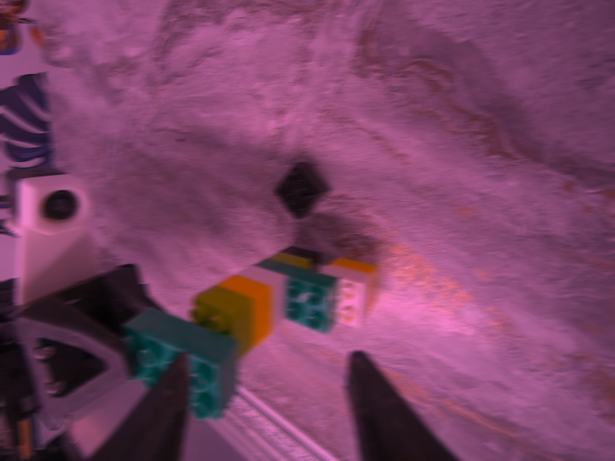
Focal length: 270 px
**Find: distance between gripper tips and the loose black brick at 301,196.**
13.7 centimetres

